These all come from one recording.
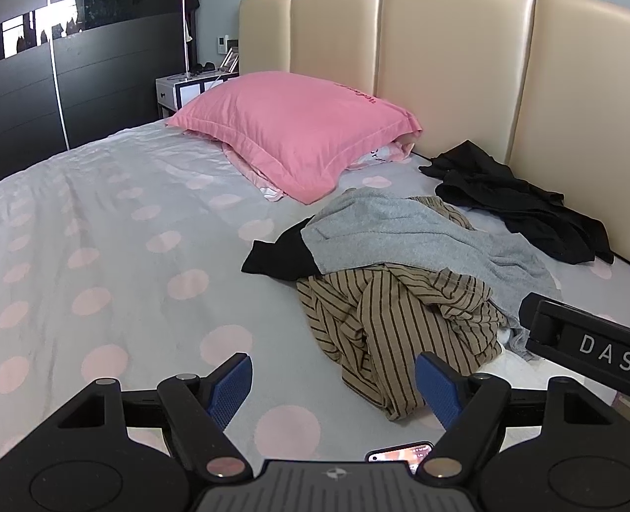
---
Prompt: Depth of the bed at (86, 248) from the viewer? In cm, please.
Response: 64.5 centimetres

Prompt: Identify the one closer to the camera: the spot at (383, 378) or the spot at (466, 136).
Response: The spot at (383, 378)

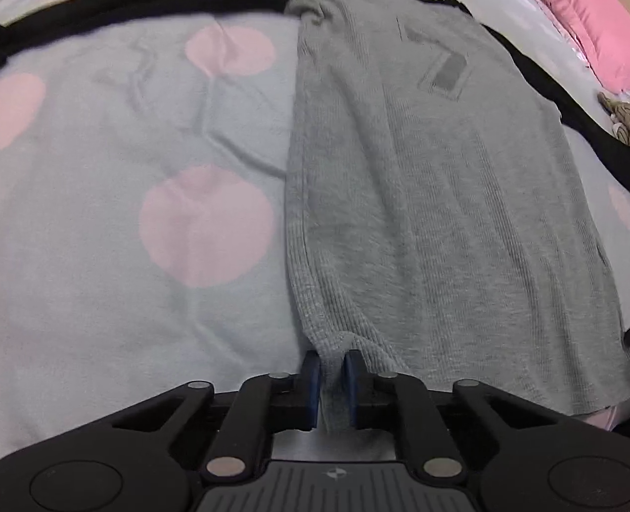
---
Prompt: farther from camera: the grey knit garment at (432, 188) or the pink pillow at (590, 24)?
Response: The pink pillow

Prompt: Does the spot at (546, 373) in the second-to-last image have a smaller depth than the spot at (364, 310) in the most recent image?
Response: Nope

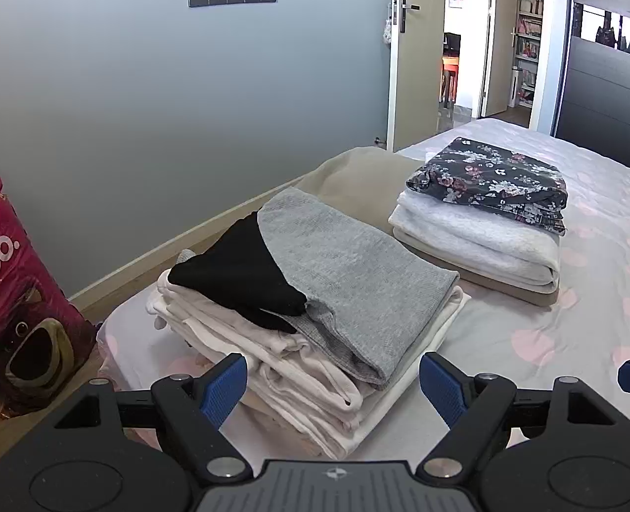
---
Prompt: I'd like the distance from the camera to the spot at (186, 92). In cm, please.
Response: 125.0 centimetres

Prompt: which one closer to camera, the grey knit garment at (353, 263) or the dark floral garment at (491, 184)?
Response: The grey knit garment

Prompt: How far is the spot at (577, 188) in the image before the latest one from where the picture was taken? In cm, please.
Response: 32.5 centimetres

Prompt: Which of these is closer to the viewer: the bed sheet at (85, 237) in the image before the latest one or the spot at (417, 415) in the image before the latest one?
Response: The spot at (417, 415) in the image before the latest one

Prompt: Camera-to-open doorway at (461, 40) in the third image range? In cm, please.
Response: 310.9 centimetres

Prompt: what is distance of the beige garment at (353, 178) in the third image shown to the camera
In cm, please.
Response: 72.9 centimetres

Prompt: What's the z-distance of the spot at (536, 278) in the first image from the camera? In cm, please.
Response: 51.8 centimetres

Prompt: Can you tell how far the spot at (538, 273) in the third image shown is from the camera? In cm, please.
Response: 45.0 centimetres

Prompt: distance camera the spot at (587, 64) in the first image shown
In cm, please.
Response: 51.9 centimetres

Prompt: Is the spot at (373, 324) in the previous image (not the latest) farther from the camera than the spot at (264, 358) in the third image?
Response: Nope

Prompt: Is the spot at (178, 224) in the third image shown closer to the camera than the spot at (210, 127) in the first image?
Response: Nope

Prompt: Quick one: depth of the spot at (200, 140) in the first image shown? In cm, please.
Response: 116.6 centimetres

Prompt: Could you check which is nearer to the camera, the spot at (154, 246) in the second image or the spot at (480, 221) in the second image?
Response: The spot at (154, 246) in the second image

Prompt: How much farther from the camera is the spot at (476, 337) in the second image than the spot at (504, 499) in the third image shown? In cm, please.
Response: 16.2 centimetres

